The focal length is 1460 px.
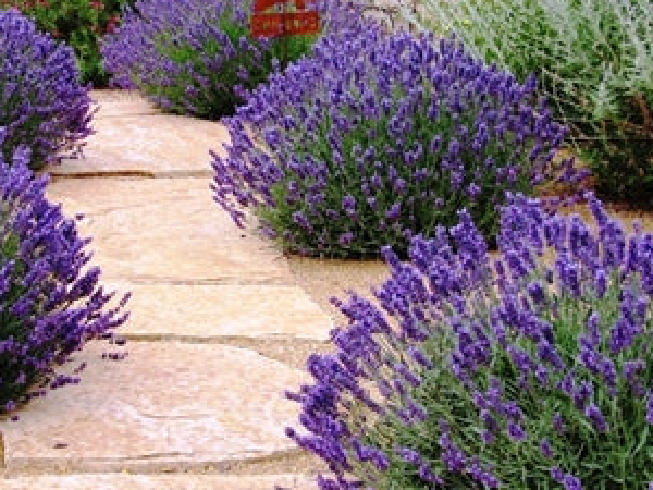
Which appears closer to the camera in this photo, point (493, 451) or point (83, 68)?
point (493, 451)

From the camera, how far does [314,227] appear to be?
486 centimetres

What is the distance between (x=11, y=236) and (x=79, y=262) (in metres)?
0.26

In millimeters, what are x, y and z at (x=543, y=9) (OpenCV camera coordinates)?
(795, -867, 5507)

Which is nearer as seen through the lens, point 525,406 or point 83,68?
point 525,406

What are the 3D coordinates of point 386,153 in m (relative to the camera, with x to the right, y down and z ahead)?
(0.19, -0.29, 4.68)

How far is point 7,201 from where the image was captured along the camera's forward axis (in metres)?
3.58

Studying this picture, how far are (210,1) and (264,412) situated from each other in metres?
4.76

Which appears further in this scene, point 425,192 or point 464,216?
point 425,192

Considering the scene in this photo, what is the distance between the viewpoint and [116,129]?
7.34 metres

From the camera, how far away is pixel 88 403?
11.1 ft

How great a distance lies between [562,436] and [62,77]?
4.28m

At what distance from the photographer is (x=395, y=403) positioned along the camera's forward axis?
2.73 m

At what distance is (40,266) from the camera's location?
3.38 metres

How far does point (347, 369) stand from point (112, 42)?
20.8ft

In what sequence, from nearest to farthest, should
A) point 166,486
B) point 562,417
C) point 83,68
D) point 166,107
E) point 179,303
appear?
point 562,417 → point 166,486 → point 179,303 → point 166,107 → point 83,68

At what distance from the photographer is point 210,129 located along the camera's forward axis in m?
7.40

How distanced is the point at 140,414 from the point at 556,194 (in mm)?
2669

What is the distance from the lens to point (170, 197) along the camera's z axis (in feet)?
19.1

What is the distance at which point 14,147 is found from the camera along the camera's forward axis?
606 cm

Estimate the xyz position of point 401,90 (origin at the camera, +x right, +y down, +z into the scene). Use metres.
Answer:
(0.25, -0.51, 4.89)

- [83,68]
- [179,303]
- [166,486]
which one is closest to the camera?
[166,486]

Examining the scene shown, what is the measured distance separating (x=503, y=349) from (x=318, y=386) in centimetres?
36
